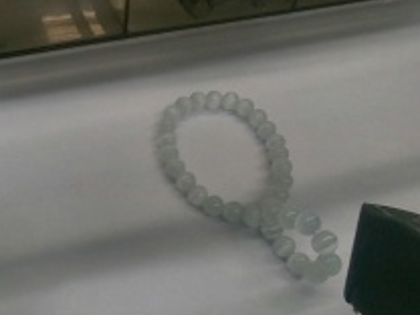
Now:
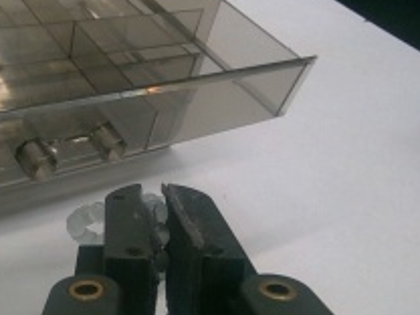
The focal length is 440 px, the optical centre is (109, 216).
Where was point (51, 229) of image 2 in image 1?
[286, 78]
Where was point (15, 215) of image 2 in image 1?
[235, 57]
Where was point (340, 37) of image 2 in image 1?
out of view
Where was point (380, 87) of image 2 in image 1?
out of view
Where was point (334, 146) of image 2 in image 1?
out of view
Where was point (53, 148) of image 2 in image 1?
moved
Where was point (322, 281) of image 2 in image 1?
out of view
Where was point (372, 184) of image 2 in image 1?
out of view
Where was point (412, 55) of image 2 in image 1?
out of view
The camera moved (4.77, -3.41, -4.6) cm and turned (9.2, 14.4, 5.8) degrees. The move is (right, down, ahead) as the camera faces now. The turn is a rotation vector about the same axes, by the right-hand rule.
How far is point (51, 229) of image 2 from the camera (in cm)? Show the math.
Match in image 1: (286, 78)
Lens distortion: small
Without the rotation = (286, 78) rotated by (-9.2, -14.4, -5.8) degrees = (153, 148)
Disparity in x = 153 - 51 = 102 px
Pixels from centre = 153 - 109 = 44 px
Depth = (focal length * move right - pixels from centre * move ahead) / disparity = (440 * 4.77 - 44 * (-4.6)) / 102 = (2098.8 - (-202.4)) / 102 = 2301.2 / 102 = 22.6 cm
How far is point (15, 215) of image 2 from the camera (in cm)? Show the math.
Match in image 1: (235, 57)
Lens distortion: small
Without the rotation = (235, 57) rotated by (-9.2, -14.4, -5.8) degrees = (106, 132)
Disparity in x = 106 - 15 = 91 px
Pixels from centre = 106 - 109 = -3 px
Depth = (focal length * move right - pixels from centre * move ahead) / disparity = (440 * 4.77 - (-3) * (-4.6)) / 91 = (2098.8 - 13.8) / 91 = 2085 / 91 = 22.9 cm
